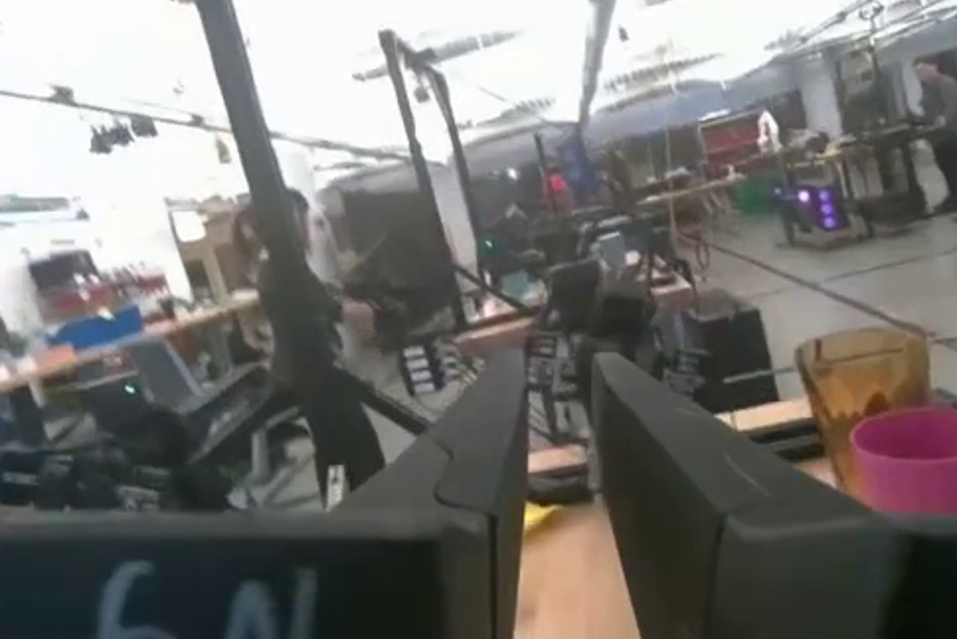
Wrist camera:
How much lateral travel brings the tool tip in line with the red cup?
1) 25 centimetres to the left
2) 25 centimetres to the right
2)
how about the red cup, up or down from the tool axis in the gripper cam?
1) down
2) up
1)
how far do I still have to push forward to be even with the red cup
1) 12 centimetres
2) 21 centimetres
2)
